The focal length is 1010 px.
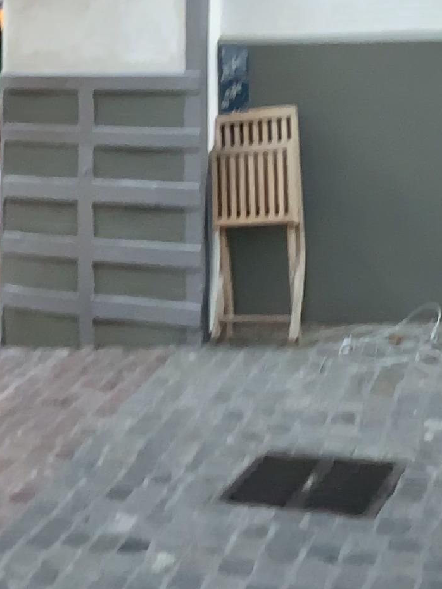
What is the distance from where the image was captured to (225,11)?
4538 mm

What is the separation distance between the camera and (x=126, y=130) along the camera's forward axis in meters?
4.63

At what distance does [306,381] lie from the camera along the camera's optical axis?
4.18 m

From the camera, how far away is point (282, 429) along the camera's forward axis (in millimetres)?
3774

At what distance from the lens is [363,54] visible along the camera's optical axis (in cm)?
434

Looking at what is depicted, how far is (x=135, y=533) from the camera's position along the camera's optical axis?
313 centimetres

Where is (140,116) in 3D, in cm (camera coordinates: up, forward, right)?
(82, 460, -37)

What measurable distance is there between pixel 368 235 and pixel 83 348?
58.2 inches

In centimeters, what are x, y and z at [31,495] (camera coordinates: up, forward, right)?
(-68, 348, -65)

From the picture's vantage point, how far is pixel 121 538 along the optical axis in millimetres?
3108

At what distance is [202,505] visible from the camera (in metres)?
3.27

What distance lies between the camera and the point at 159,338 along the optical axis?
4793 mm

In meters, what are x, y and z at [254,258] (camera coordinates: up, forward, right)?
(0.17, 4.65, 0.15)
